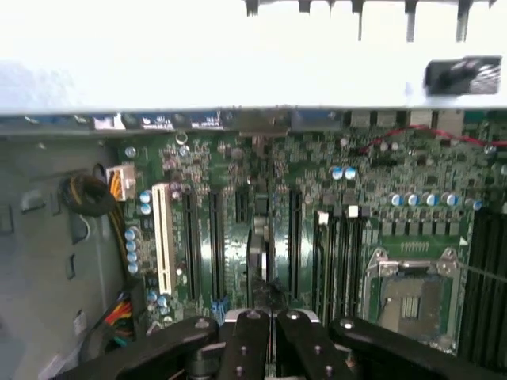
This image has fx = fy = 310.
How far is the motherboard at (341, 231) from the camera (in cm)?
24.4
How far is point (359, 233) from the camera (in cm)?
24.3
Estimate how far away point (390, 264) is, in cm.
24.4
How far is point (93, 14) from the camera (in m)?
0.238
